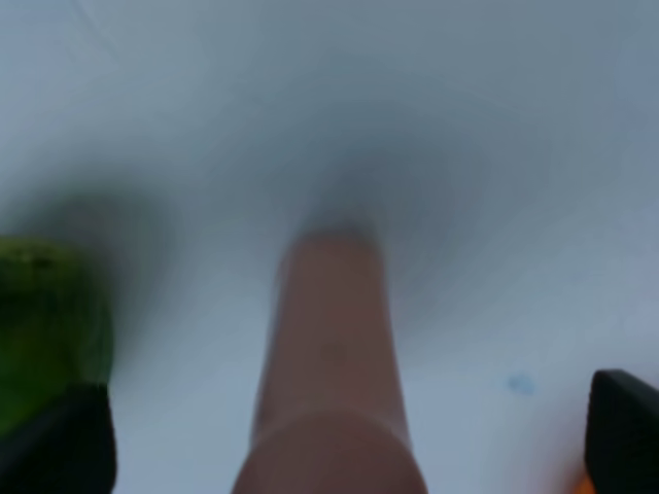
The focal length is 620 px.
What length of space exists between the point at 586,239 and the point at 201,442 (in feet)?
0.426

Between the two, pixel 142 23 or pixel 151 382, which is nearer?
pixel 142 23

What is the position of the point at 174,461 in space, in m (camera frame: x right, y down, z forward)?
(-0.048, 0.066, 0.196)

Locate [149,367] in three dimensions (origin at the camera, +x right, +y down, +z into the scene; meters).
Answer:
(-0.053, 0.035, 0.185)

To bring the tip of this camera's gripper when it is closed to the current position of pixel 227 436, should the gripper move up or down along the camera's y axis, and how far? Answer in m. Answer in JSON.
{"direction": "down", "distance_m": 0.027}

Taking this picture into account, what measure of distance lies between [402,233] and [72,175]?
0.298ft

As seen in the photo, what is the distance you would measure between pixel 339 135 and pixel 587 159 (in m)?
0.068

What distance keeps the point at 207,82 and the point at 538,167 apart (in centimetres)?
9.1

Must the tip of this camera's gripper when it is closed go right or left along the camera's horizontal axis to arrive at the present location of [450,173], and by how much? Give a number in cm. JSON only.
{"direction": "right", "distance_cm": 2.9}

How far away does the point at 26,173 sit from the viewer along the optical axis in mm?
166

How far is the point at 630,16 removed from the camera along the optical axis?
0.159m

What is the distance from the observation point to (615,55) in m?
0.162

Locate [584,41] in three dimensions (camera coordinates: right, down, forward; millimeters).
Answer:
(66, -54, 161)

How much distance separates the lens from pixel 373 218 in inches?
6.83

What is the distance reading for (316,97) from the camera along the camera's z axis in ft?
0.535

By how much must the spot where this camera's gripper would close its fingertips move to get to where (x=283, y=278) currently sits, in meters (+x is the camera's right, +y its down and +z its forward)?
(-0.017, -0.023, 0.044)

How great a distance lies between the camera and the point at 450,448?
19.8cm

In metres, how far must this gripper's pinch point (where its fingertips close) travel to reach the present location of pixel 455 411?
0.084

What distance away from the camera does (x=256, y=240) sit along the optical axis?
0.174 metres

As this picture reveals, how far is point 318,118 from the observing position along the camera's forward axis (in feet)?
0.540

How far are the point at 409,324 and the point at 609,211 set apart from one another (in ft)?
0.211

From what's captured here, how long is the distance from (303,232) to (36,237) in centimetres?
7.3

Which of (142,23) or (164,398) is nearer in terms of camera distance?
(142,23)

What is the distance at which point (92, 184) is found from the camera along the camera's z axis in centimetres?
16.8
